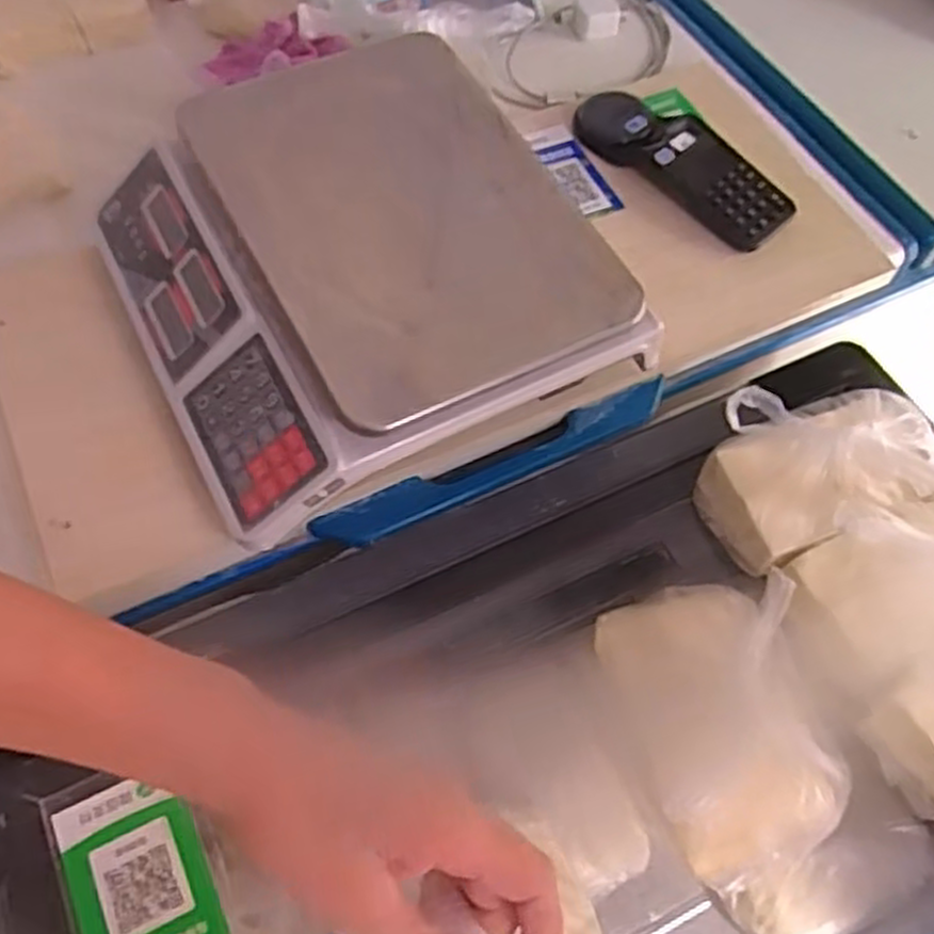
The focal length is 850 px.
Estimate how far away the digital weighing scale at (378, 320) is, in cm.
63.2
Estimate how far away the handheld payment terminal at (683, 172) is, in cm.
76.2
